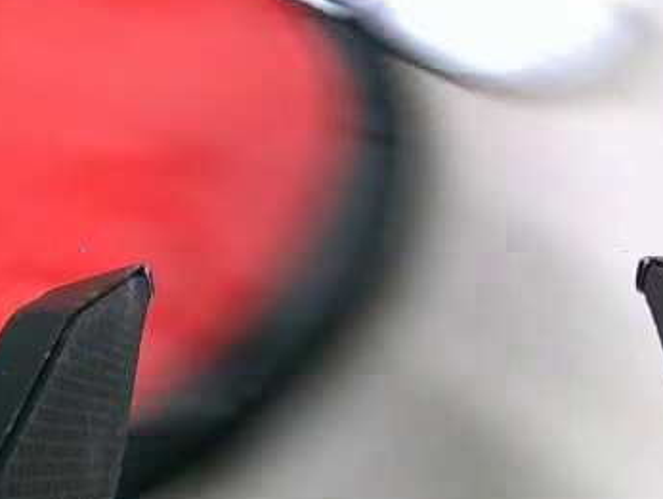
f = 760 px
farther from camera: point (390,21) than point (270,348)?
Answer: yes
How far away from the viewer does point (247,410) sit?
Answer: 157mm
From the camera, how far is point (100,324)?
Answer: 85mm
Which is nearer to us in this shot, point (295,211) or point (335,12)?
Answer: point (295,211)
How far off is point (218,431) from whoever took this picture?
Answer: 154mm
Quick check: how far is point (390,21) from point (100,324)?
Answer: 160mm
How far is point (295,211) away from point (247,410)?
Answer: 51mm
